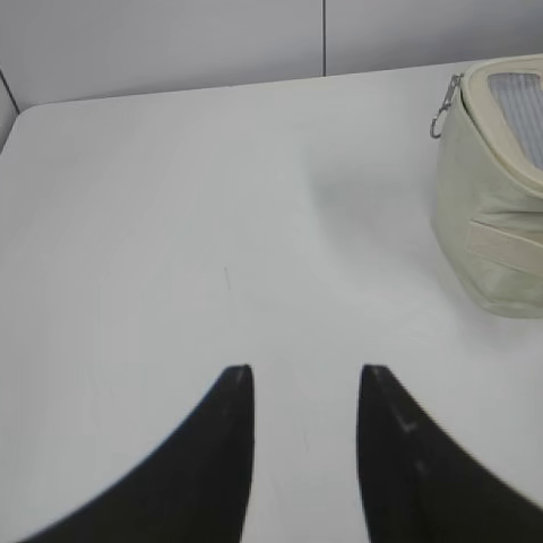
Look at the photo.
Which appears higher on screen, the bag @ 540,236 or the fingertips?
The bag @ 540,236
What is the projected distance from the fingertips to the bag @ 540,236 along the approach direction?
245 mm
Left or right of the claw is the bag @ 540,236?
Right
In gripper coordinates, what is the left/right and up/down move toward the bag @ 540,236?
157 mm right / 45 mm down
